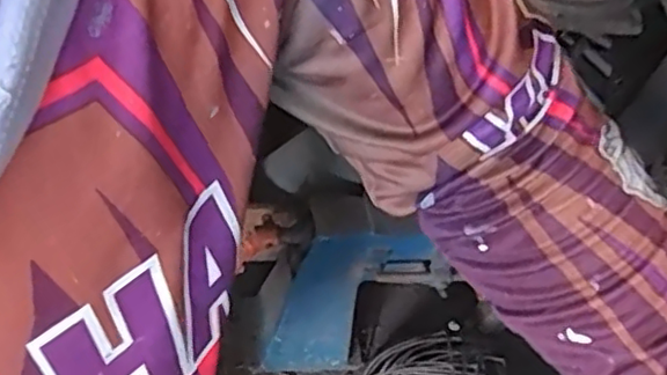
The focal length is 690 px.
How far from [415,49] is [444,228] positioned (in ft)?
0.382

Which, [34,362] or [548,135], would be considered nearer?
[34,362]

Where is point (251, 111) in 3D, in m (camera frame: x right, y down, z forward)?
(-0.030, -0.027, 0.252)

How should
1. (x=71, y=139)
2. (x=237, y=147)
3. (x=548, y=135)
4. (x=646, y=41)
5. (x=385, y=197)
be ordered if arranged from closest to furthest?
1. (x=71, y=139)
2. (x=237, y=147)
3. (x=548, y=135)
4. (x=385, y=197)
5. (x=646, y=41)

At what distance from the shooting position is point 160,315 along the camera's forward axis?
0.804 feet

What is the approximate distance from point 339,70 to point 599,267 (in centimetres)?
15.4

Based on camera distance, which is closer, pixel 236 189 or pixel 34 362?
pixel 34 362

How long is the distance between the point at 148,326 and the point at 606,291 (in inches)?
8.31

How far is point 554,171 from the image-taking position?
0.330 meters

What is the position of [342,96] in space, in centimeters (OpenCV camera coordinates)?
(0.3, -3.8, 29.9)

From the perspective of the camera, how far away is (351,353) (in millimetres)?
1439

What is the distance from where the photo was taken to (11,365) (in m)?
0.203

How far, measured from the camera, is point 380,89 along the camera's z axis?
0.286 metres

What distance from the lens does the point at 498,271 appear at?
0.359 m

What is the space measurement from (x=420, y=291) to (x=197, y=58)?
1362mm

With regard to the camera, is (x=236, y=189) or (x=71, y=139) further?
(x=236, y=189)

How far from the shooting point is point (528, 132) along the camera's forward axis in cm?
32.5

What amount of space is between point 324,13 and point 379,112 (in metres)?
0.060

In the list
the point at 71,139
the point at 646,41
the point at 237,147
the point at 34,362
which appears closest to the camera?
the point at 71,139

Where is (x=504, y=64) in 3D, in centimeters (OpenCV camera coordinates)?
(6.7, -4.9, 29.6)

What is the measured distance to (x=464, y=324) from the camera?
59.47 inches

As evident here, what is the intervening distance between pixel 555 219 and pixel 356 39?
133 millimetres

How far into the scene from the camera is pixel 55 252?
19.3cm
